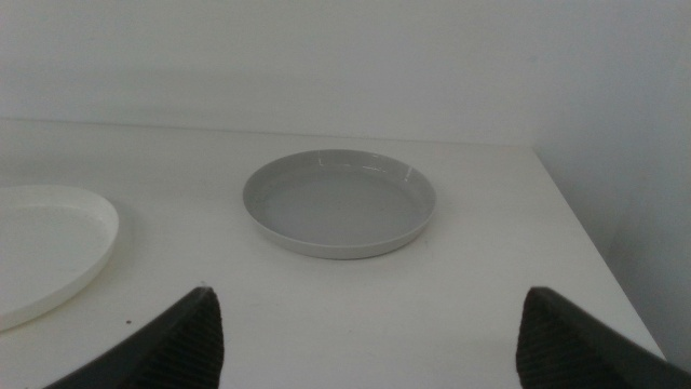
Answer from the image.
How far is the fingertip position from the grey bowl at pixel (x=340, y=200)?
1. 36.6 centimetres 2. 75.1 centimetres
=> 1
